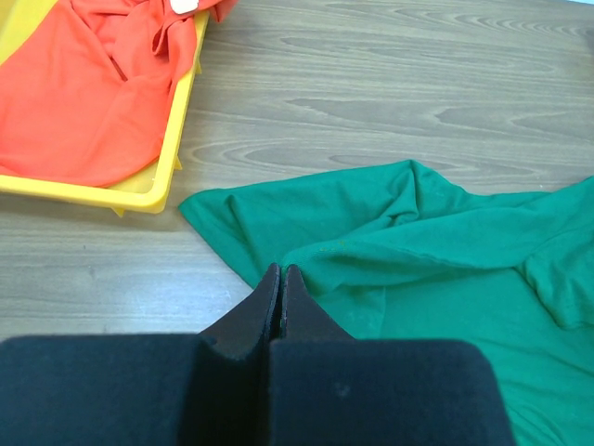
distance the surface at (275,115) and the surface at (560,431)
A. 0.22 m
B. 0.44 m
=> B. 0.44 m
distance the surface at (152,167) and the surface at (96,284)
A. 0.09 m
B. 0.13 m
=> B. 0.13 m
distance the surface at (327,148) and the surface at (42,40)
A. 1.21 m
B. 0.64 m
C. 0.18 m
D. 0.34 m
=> D. 0.34 m
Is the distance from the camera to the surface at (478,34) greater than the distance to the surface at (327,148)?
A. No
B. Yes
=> B. Yes
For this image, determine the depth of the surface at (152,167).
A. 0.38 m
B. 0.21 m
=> A. 0.38 m
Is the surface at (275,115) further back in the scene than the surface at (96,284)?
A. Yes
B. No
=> A. Yes
